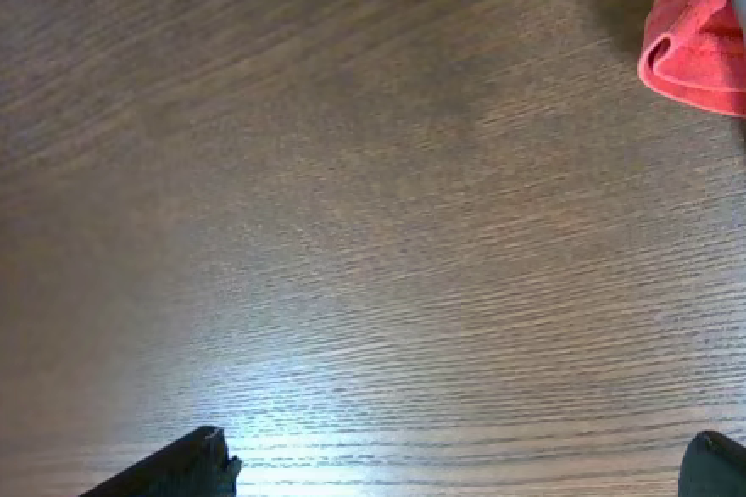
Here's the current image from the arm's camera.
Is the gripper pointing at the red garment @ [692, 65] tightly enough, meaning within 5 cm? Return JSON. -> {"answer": false}
